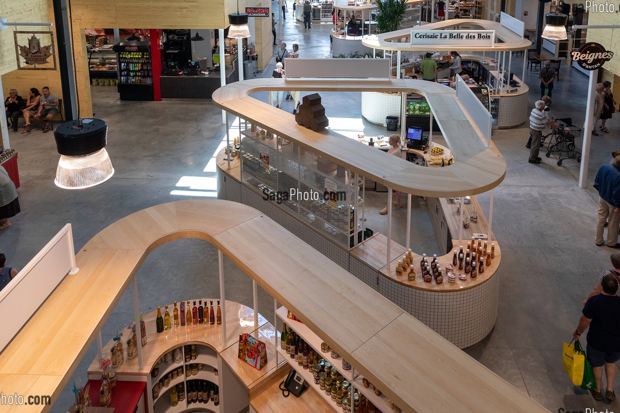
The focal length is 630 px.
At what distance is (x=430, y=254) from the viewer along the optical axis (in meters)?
9.59

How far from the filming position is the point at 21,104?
16.0 meters

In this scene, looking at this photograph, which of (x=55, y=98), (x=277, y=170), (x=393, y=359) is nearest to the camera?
(x=393, y=359)

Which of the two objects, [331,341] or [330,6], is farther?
[330,6]

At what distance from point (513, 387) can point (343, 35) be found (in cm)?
2092

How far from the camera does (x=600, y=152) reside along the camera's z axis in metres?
13.5

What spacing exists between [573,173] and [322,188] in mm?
6723

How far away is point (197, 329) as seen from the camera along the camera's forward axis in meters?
6.50

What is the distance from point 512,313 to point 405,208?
3.54m

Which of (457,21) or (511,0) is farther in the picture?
(511,0)

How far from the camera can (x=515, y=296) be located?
8.52m

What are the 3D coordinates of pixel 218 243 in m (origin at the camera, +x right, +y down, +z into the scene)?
(-0.87, 0.35, 6.00)

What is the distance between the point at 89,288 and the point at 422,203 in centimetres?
742

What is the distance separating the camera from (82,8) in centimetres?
1527

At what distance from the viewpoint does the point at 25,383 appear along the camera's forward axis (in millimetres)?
4221

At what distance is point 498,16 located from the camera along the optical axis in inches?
1056

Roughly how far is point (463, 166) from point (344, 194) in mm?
1486

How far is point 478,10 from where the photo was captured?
3144 cm

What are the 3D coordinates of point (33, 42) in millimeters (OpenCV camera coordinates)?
(-5198, -3085, 11775)

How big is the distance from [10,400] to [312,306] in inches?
86.4

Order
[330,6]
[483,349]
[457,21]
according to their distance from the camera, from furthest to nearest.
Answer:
[330,6] > [457,21] > [483,349]

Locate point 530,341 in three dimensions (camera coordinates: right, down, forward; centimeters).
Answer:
(266, 162, 766)

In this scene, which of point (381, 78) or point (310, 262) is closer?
point (310, 262)
